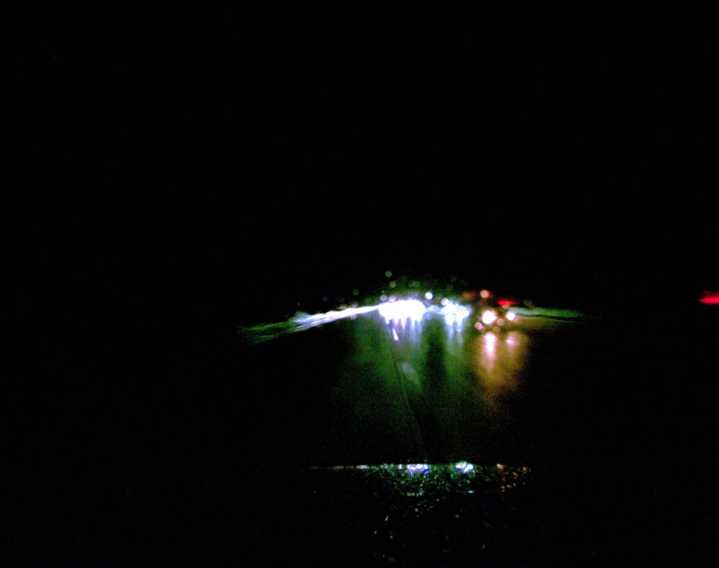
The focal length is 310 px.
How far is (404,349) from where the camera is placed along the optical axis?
36.0 feet

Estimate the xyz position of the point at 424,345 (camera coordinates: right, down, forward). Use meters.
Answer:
(2.59, 2.42, 11.89)

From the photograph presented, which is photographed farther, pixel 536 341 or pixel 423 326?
pixel 423 326

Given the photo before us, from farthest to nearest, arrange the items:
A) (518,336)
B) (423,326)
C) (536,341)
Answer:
(423,326) → (518,336) → (536,341)

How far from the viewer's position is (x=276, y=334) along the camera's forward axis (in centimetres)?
1211

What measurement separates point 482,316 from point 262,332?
13746mm

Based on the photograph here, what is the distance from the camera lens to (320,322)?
21069mm

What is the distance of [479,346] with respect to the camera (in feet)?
37.1

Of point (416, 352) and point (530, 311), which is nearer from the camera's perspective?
point (416, 352)

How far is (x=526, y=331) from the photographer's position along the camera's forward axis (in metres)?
15.7

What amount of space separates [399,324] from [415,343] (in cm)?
1138

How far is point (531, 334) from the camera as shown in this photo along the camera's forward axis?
14.4 m

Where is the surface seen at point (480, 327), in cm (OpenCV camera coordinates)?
(762, 275, 1889)

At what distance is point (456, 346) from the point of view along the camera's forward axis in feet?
37.6

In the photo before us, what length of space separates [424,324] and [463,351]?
13297 mm

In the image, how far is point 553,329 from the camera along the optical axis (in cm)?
1633

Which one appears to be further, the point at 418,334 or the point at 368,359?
the point at 418,334

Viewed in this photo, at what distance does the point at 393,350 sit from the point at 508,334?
7413mm

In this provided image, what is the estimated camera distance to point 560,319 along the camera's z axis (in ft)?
71.8

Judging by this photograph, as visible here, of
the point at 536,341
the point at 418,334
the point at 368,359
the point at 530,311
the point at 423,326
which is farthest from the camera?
the point at 530,311

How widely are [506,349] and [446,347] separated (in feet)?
6.61

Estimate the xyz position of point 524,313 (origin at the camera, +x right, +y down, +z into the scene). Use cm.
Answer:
(1559, 273, 2819)

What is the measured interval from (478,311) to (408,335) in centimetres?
661
